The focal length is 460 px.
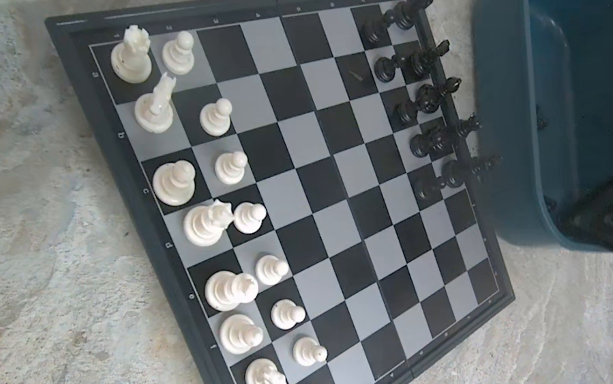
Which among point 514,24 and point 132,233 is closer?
point 132,233

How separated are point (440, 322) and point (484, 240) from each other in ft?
0.26

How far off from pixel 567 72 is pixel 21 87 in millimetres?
484

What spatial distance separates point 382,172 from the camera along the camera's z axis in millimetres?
319

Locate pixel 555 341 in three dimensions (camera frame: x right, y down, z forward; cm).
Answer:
(24.3, 13.6, 40.4)

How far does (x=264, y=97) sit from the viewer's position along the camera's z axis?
0.29 m

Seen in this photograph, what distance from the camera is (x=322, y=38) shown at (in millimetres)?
319

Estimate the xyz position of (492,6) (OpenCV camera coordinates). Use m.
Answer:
(0.160, -0.144, 0.401)

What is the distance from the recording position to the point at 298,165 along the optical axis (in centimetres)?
29.1

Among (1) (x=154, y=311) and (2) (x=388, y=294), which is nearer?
(1) (x=154, y=311)

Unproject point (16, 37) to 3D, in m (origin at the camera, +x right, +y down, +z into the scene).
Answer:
(-0.140, -0.067, 0.259)

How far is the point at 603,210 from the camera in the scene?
0.35 metres

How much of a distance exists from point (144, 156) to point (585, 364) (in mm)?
442

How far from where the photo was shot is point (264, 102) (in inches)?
11.39

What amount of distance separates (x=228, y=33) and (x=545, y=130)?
0.33m

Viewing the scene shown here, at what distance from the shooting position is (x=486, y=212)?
0.36 m

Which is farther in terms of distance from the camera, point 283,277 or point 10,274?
point 283,277

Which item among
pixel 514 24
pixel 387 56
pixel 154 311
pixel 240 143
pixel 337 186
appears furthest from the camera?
pixel 514 24

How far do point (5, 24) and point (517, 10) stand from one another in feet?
1.12

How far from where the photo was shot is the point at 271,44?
11.83 inches

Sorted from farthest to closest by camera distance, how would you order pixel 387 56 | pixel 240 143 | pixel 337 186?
pixel 387 56, pixel 337 186, pixel 240 143

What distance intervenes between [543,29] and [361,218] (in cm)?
32.4

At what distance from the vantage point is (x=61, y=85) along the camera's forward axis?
0.26m
